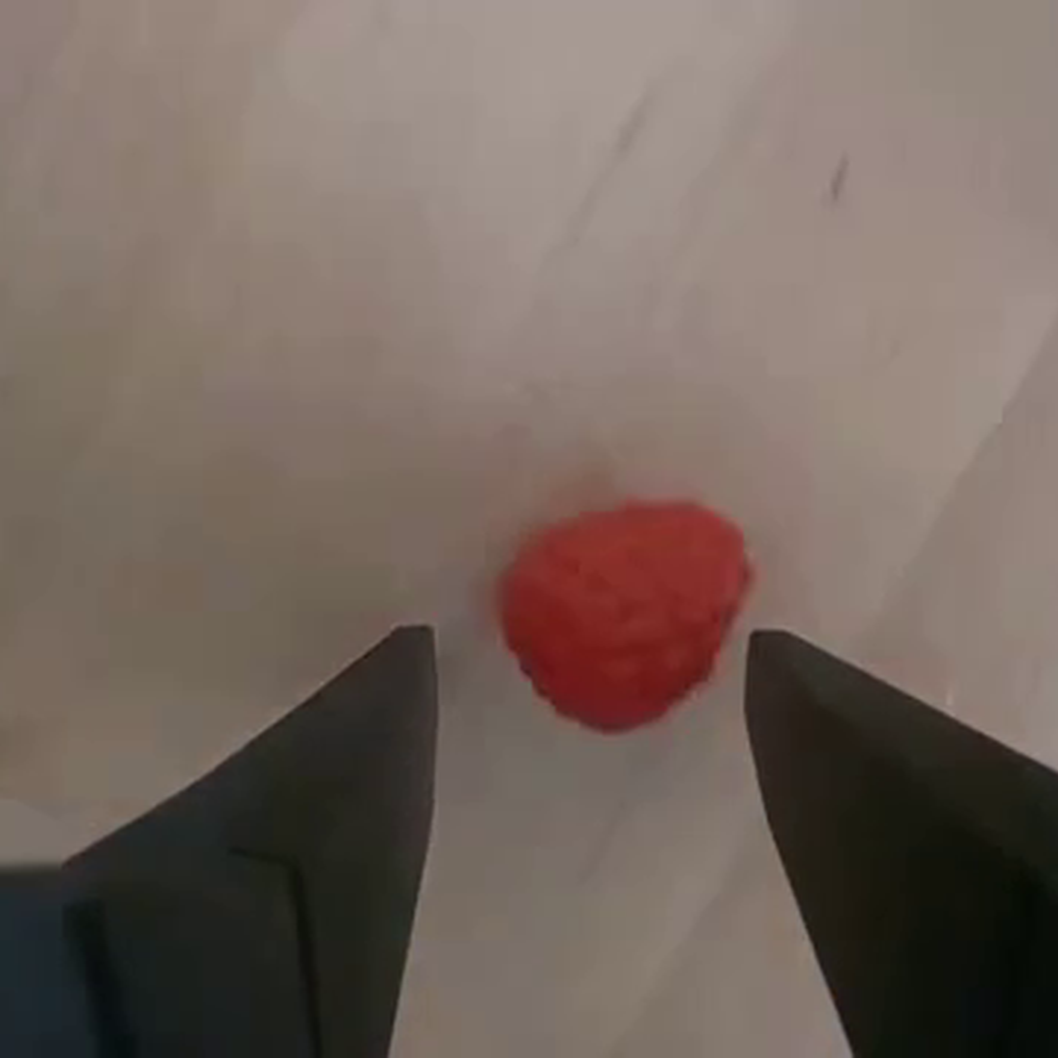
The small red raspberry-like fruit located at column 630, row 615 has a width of 2.8 cm.
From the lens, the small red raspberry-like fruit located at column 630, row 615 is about 10.0 cm away.
